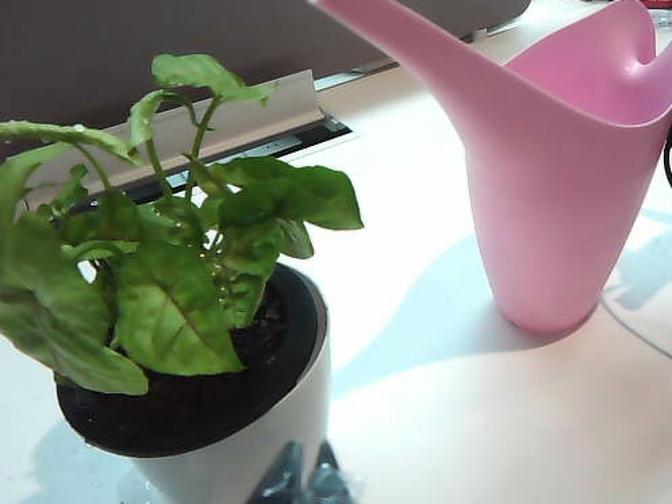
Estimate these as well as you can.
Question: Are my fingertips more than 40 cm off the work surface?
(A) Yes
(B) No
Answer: (B) No

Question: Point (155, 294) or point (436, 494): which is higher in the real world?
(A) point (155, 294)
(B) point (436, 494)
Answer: (A) point (155, 294)

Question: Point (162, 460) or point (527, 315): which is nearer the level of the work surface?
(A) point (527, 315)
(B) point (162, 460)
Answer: (A) point (527, 315)

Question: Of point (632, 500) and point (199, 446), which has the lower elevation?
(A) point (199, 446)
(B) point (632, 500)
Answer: (B) point (632, 500)

